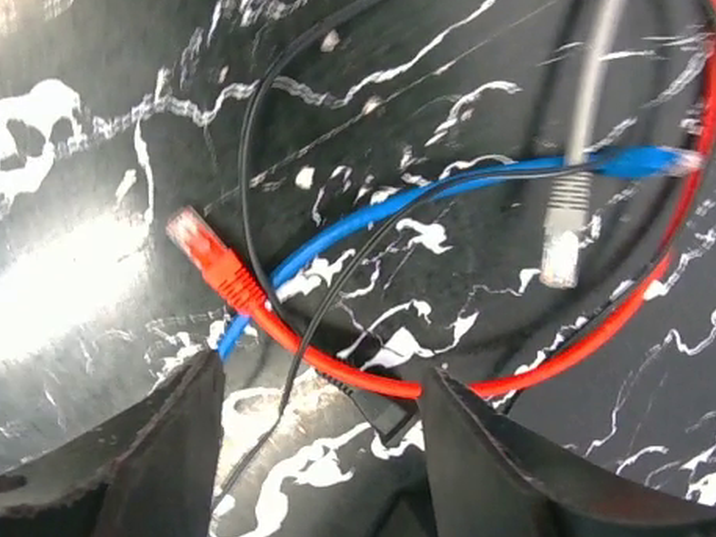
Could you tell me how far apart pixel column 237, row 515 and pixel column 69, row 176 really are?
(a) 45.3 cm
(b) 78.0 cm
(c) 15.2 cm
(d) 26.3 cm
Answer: (c) 15.2 cm
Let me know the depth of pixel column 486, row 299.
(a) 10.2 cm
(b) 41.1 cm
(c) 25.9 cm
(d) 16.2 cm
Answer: (c) 25.9 cm
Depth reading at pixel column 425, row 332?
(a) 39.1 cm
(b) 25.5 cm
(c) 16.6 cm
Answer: (b) 25.5 cm
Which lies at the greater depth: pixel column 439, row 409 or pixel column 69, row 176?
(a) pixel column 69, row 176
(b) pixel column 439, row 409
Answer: (a) pixel column 69, row 176
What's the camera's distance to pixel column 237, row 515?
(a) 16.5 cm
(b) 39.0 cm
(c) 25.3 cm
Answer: (c) 25.3 cm
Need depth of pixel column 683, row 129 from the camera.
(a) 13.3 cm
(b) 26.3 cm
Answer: (b) 26.3 cm
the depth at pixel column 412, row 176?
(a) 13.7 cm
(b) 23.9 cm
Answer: (b) 23.9 cm
